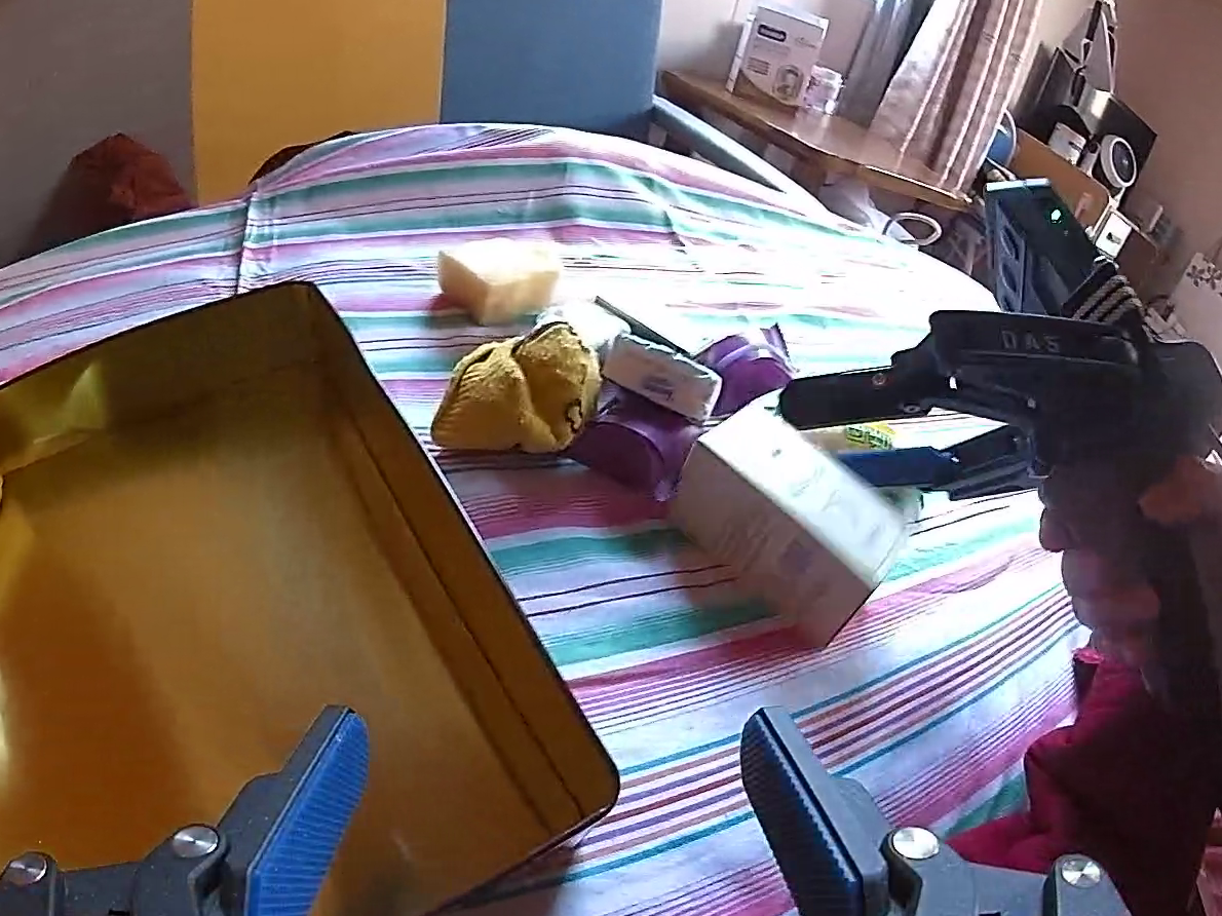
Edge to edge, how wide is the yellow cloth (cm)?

6.7

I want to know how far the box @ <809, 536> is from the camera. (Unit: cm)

23.2

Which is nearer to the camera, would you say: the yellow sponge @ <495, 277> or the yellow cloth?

yellow cloth

